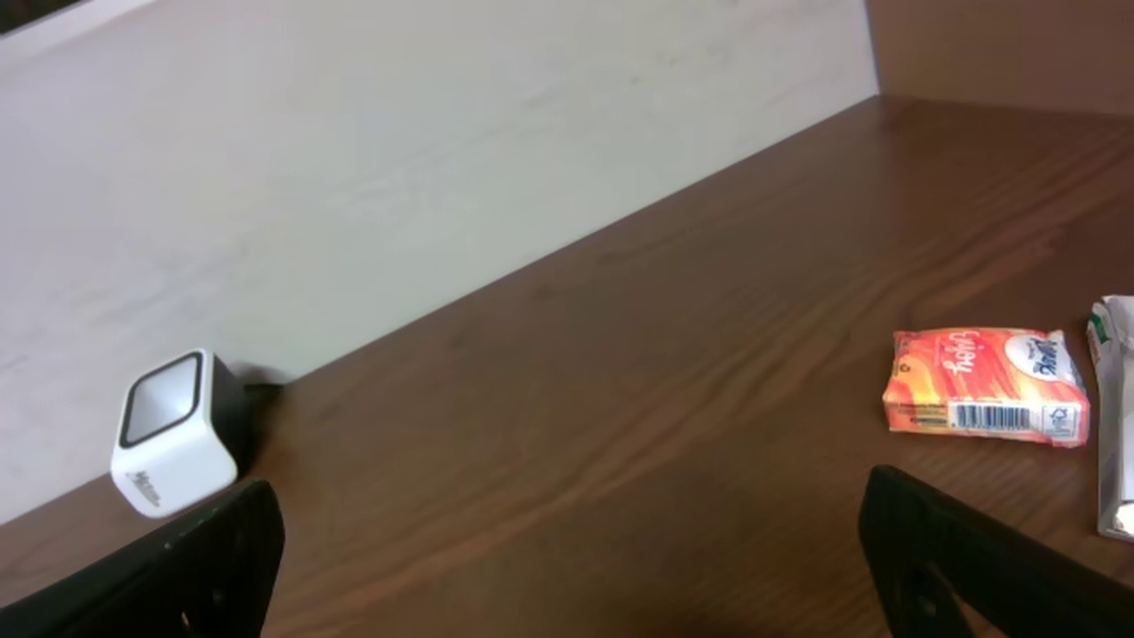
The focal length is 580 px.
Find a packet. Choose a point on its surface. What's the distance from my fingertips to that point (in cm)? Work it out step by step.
Where the fingertips would meet: pixel (560, 527), depth ≈ 9.5 cm
Packet: pixel (986, 381), depth ≈ 25.5 cm
Ahead = object depth - fingertip depth = 25.5 - 9.5 = 16.0 cm
Right of the fingertips ≈ 19.0 cm
Down from the fingertips ≈ -0.6 cm
Total distance = sqrt(ahead^2 + right^2 + down^2) = sqrt(16.0^2 + 19.0^2 + (-0.6)^2) = 24.8 cm
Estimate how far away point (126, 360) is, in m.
0.564
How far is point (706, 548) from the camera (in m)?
0.273
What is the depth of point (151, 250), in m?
0.530
